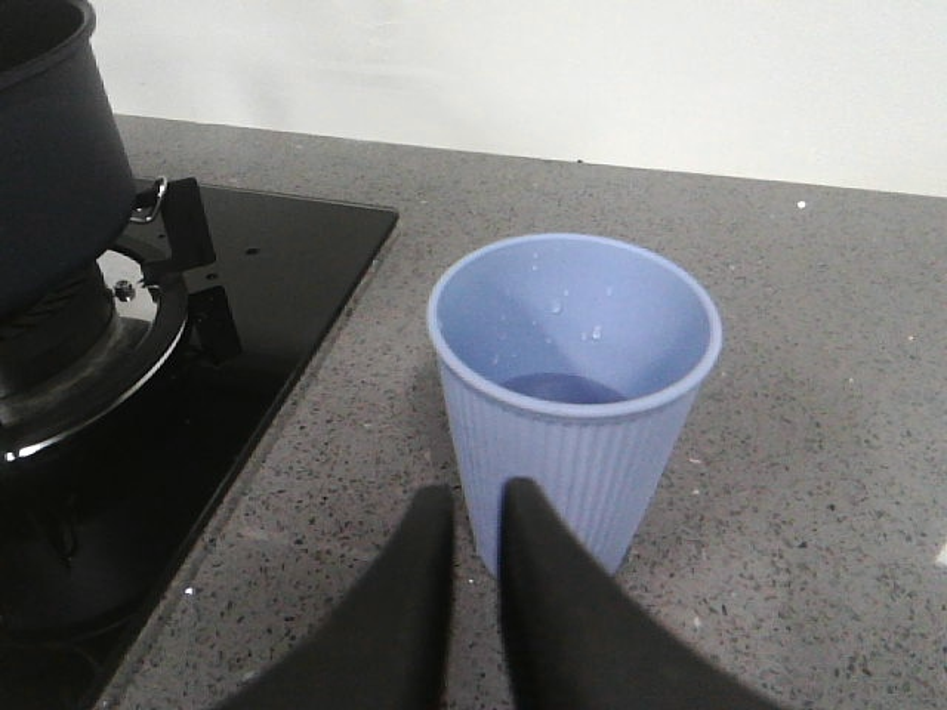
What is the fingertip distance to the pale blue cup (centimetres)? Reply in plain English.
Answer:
The gap between the jaw tips and the pale blue cup is about 14.8 cm.
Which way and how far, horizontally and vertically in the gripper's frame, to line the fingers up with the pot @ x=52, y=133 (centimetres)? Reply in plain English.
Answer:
To center the pot @ x=52, y=133 on the tool axis, the gripper moves 15.4 cm to the left and 4.8 cm up.
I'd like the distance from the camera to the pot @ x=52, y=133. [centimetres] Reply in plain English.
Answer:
The distance from the camera to the pot is 26.7 cm.
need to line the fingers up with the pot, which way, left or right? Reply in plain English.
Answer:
For alignment with the pot, the direction of travel is left.
